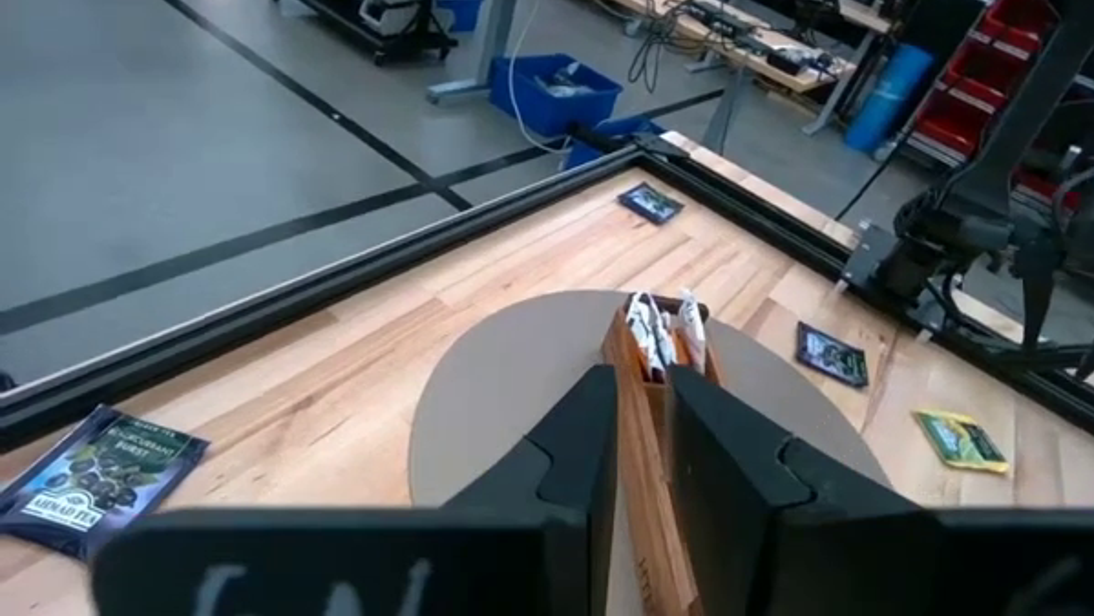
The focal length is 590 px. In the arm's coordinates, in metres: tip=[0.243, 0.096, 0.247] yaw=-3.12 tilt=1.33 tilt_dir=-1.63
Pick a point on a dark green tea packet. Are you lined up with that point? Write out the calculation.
Dark green tea packet: at (112, 470)
Spot straight below the gripper: below the picture
Offset right in the picture ≈ -0.196 m
Offset up in the picture ≈ 0.121 m
Picture right, in the arm's axes = (cos(yaw), sin(yaw)) = (cos(-3.12), sin(-3.12)) = (-1.000, -0.022)
Picture up, in the arm's axes = (-sin(yaw), cos(yaw)) = (0.022, -1.000)
Move = offset right · picture right + offset up · picture up = -0.196 · (-1.000, -0.022) + 0.121 · (0.022, -1.000) = (0.199, -0.117) m
Target = tip + move = (0.243, 0.096) + (0.199, -0.117) = (0.442, -0.021) m
Length of the move = √(0.199² + (-0.117)²) = 0.231 m
Lined up (within 0.02 m)? 0.231 ≥ 0.02, so no
